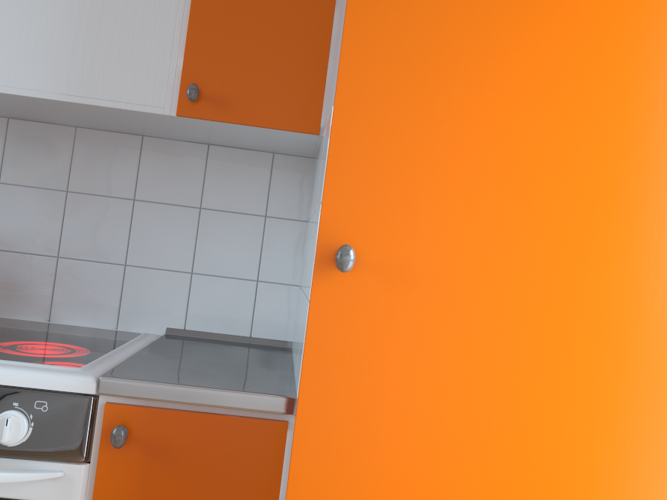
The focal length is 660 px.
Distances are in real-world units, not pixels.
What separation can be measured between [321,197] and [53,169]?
3.23ft

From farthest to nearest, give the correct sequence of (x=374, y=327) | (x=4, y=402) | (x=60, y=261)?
(x=60, y=261), (x=4, y=402), (x=374, y=327)

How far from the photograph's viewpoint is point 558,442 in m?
0.97

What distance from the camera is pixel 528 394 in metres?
0.97

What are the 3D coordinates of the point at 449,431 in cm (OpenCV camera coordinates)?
(17, 27, 97)

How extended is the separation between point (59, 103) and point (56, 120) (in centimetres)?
28

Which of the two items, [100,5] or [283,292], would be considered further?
[283,292]

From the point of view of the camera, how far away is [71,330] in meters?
1.70

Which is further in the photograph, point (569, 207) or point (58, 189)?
point (58, 189)

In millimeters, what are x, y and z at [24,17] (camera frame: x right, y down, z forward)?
(-712, -537, 1507)

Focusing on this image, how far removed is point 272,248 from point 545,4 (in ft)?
3.60

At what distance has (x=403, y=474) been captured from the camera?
38.0 inches

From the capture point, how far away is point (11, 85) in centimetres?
150

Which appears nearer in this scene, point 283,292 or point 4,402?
point 4,402

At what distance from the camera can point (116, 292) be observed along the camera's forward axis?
1857mm

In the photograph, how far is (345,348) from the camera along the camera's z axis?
97 cm

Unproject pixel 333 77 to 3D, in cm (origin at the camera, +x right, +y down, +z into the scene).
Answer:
(0, -39, 150)

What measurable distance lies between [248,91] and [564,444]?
102 cm

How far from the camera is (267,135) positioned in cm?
163

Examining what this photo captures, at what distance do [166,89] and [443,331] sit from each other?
0.93 meters

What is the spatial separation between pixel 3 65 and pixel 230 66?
0.52 meters

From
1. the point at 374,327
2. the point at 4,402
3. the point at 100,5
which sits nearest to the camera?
the point at 374,327

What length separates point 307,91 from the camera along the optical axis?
5.06 ft
